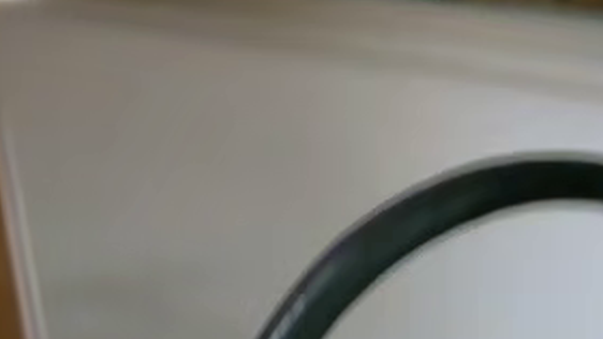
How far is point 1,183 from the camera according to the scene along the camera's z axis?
23.09 inches

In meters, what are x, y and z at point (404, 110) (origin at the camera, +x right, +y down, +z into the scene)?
(0.060, -0.034, 0.421)

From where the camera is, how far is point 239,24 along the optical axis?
17.67 inches

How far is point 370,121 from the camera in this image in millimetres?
434

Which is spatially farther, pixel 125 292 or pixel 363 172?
pixel 125 292

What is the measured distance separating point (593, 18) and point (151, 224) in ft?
1.140

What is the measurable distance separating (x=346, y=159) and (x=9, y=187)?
0.322 metres

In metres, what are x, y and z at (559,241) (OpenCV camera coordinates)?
(0.145, 0.041, 0.406)

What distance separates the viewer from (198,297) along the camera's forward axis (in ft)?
1.825

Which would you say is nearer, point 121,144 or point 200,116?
point 200,116

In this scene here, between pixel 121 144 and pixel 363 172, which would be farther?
pixel 121 144

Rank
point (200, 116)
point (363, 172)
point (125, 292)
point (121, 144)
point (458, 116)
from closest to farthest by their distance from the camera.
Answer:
point (458, 116)
point (363, 172)
point (200, 116)
point (121, 144)
point (125, 292)

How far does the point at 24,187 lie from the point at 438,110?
1.271ft

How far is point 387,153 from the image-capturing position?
43.6 cm

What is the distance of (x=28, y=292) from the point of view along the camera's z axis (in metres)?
0.637

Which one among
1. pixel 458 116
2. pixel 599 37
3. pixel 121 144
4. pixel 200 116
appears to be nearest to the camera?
pixel 599 37

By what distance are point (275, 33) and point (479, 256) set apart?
0.185 metres

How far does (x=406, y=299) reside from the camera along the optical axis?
0.467m

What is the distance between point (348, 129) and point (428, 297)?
4.77 inches

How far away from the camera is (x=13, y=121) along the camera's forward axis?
587mm

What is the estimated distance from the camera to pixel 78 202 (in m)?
0.585

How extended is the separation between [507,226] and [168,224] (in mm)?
258

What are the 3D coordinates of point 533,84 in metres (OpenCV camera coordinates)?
(0.122, -0.044, 0.382)
